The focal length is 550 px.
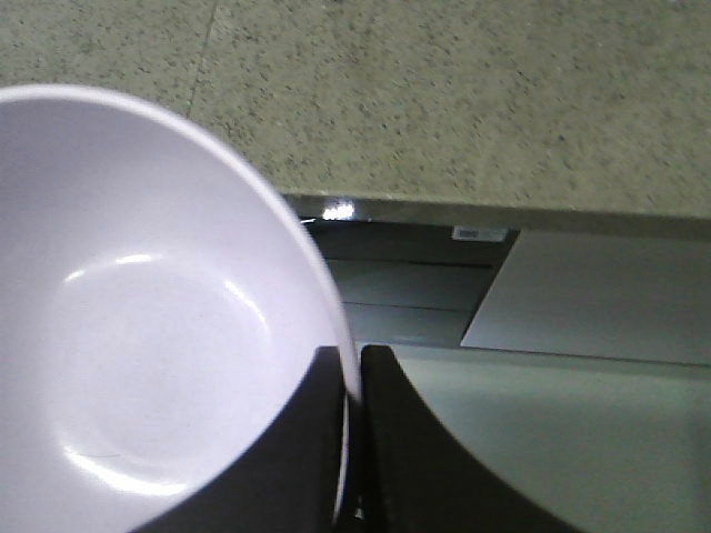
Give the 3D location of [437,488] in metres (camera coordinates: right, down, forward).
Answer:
(0.010, 0.029, 0.068)

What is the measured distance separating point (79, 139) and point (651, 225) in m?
0.30

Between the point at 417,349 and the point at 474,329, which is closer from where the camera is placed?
the point at 474,329

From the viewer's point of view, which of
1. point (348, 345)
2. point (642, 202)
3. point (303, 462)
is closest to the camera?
point (303, 462)

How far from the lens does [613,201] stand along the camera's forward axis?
306 millimetres

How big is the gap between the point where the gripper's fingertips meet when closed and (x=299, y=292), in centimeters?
3.2

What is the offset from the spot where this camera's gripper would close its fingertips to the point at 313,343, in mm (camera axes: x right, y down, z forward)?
(-10, -6, 23)

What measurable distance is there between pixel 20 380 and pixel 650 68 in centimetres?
35.3

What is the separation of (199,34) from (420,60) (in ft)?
0.50

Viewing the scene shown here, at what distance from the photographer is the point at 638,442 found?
101.5 centimetres

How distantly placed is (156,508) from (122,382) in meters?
0.04

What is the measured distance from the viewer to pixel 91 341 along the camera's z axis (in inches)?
6.55

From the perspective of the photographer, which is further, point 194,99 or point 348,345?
point 194,99

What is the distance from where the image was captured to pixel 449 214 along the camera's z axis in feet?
1.09

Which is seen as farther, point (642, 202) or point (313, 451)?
point (642, 202)

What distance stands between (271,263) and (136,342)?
5.3cm

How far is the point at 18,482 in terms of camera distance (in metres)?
0.15

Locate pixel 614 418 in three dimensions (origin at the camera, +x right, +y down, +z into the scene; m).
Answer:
(0.485, 0.311, 1.033)

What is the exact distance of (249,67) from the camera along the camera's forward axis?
1.200 feet

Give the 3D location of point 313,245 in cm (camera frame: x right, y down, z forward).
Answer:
(-0.8, -0.1, 11.1)

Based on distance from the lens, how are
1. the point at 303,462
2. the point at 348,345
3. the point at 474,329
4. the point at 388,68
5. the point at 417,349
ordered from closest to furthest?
the point at 303,462 < the point at 348,345 < the point at 388,68 < the point at 474,329 < the point at 417,349

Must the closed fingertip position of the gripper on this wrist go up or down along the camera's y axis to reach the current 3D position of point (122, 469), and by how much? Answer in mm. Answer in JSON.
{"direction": "down", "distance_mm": 33}

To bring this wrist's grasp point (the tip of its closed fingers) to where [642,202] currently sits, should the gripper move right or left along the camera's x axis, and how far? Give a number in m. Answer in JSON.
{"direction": "right", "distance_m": 0.158}

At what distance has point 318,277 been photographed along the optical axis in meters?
0.11

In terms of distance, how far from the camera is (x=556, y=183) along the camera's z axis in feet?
1.03

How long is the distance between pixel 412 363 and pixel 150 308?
0.98 meters

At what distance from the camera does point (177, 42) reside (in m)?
0.38
